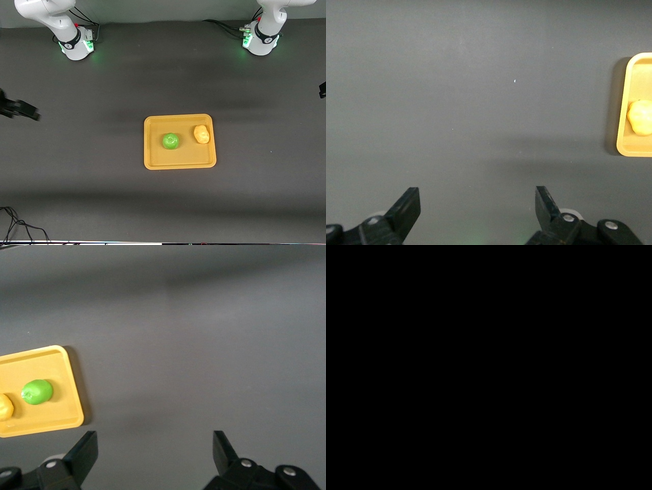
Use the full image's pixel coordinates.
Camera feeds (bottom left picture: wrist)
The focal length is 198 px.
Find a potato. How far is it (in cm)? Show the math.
Pixel: (5, 407)
Edge pixels: (7, 396), (7, 419)
Apparent size = 419 - 396 = 23 px
True size ≈ 7.5 cm
Depth = focal length * true size / apparent size = 198 * 7.5 / 23 = 64.6 cm
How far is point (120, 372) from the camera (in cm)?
60.7
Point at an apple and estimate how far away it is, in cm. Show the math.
Pixel: (37, 391)
Edge pixels: (33, 380), (41, 403)
Apparent size = sqrt((41 - 33)^2 + (403 - 380)^2) = 24 px
True size ≈ 7.3 cm
Depth = focal length * true size / apparent size = 198 * 7.3 / 24 = 60.2 cm
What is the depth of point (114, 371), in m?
0.61
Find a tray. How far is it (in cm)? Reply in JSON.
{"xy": [61, 421], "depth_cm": 65.0}
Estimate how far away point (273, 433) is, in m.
0.60
